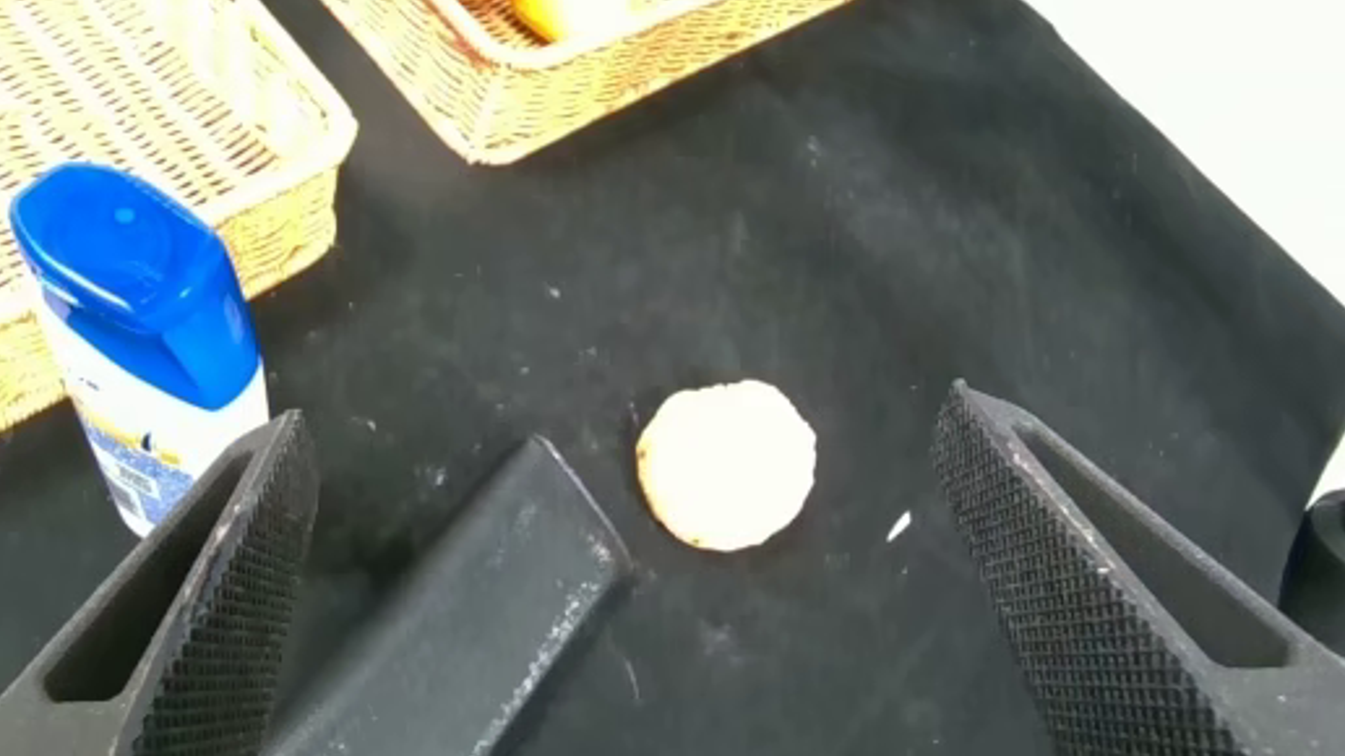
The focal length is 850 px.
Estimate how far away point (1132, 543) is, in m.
0.09
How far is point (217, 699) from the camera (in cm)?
8.7
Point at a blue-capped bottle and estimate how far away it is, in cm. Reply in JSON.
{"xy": [142, 311], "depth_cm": 17.6}
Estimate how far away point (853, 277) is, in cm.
48.7
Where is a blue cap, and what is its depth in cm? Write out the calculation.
Location: (131, 261)
Endpoints: (90, 344), (190, 214)
Apparent size = √((190 - 90)² + (344 - 214)²) = 164 px
Real size ≈ 3.6 cm
Depth = focal length × real size / apparent size = 850 × 3.6 / 164 = 18.7 cm
